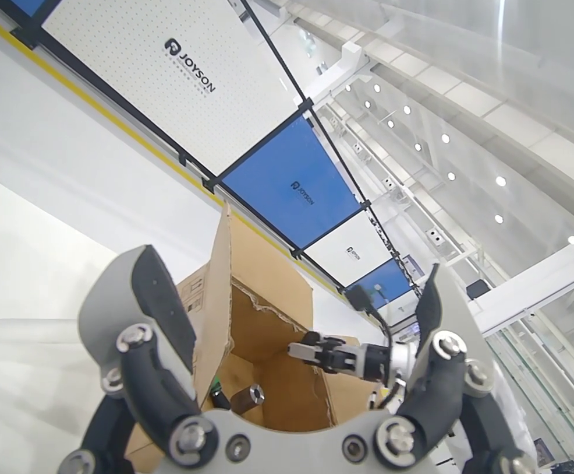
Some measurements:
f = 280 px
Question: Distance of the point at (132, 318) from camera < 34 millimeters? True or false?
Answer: false

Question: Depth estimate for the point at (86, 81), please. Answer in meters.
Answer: Looks like 1.872 meters.

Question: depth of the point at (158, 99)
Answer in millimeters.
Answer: That's 1999 millimeters.

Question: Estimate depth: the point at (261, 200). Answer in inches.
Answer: It's roughly 111.3 inches from the lens.

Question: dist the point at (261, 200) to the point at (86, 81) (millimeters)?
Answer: Roughly 1603 millimeters.

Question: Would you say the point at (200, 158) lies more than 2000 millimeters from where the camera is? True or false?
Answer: true

